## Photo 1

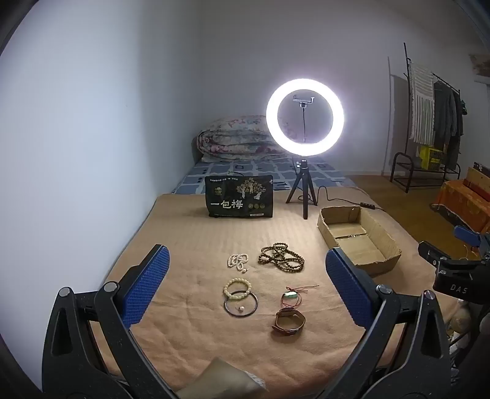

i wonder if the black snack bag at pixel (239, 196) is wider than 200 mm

no

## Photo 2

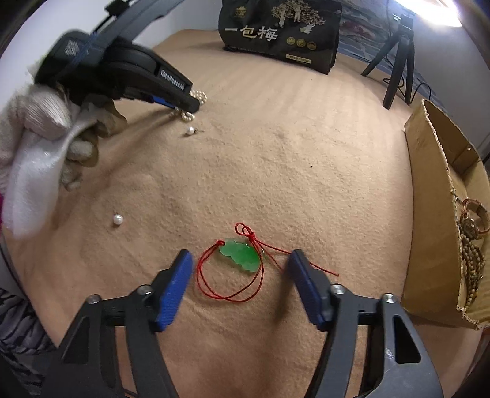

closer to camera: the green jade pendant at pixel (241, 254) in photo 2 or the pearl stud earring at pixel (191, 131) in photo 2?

That's the green jade pendant.

